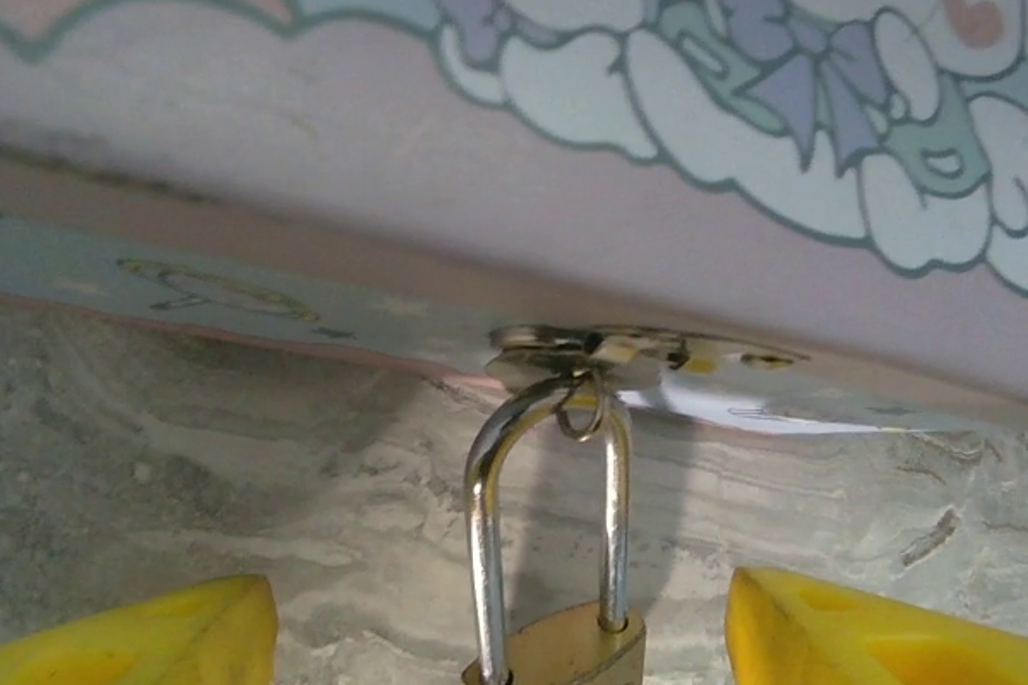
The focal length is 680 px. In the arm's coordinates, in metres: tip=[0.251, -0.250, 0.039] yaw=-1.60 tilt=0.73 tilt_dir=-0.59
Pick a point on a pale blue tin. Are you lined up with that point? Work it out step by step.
Pale blue tin: at (446, 149)
Where the gripper would land if it went straight down: (436, 581)
Offset right in the picture ~ -0.027 m
Offset up in the picture ~ 0.040 m
Picture right, in the arm's axes = (cos(yaw), sin(yaw)) = (cos(-1.60), sin(-1.60)) = (-0.029, -1.000)
Picture up, in the arm's axes = (-sin(yaw), cos(yaw)) = (1.000, -0.029)
Move = offset right * picture right + offset up * picture up = -0.027 * (-0.029, -1.000) + 0.040 * (1.000, -0.029) = (0.041, 0.026) m
Target = tip + move = (0.251, -0.250) + (0.041, 0.026) = (0.292, -0.224) m
Length of the move = sqrt(0.041**2 + 0.026**2) = 0.049 m
Lined up (within 0.02 m)? 0.049 >= 0.02, so no
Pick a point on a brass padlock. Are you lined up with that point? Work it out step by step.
Brass padlock: at (557, 684)
Where the gripper would land if it went straight down: (436, 581)
Offset right in the picture ~ 0.010 m
Offset up in the picture ~ -0.012 m
Picture right, in the arm's axes = (cos(yaw), sin(yaw)) = (cos(-1.60), sin(-1.60)) = (-0.029, -1.000)
Picture up, in the arm's axes = (-sin(yaw), cos(yaw)) = (1.000, -0.029)
Move = offset right * picture right + offset up * picture up = 0.010 * (-0.029, -1.000) + (-0.012) * (1.000, -0.029) = (-0.012, -0.010) m
Target = tip + move = (0.251, -0.250) + (-0.012, -0.010) = (0.239, -0.260) m
Length of the move = sqrt((-0.012)**2 + (-0.010)**2) = 0.016 m
Lined up (within 0.02 m)? 0.016 < 0.02, so yes
